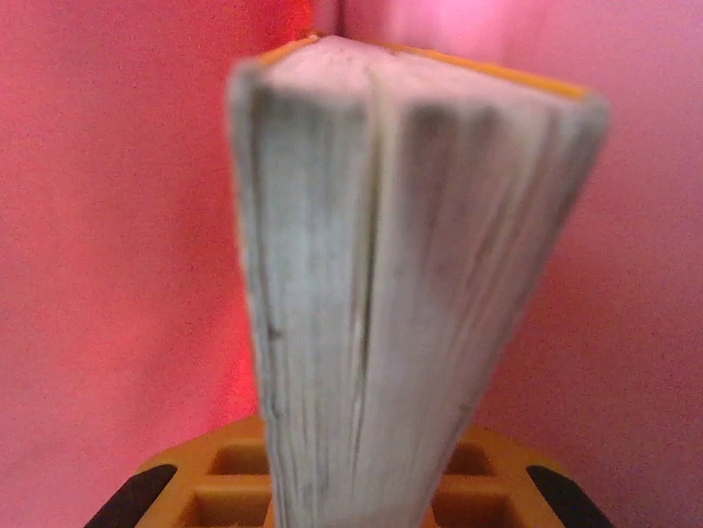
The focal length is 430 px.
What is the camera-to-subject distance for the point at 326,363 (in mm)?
50

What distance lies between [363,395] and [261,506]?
0.081ft

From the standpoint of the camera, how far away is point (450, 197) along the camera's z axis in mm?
46

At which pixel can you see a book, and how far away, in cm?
[395,275], 4.6 cm

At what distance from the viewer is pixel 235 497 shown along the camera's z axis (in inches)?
2.31

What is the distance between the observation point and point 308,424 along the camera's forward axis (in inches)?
2.04

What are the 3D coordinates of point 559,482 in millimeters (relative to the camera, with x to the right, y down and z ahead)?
(29, 30, 59)

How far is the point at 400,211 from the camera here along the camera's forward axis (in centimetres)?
4.6

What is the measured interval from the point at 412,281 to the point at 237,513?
0.042m

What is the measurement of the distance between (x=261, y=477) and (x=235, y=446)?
0.038ft

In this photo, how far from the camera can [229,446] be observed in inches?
2.76

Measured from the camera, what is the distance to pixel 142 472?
62 mm

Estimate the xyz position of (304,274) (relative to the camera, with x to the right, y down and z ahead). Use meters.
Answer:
(-0.005, 0.001, 0.047)

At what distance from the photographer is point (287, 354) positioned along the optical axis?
0.050 meters

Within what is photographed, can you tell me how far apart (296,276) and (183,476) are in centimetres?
3.6
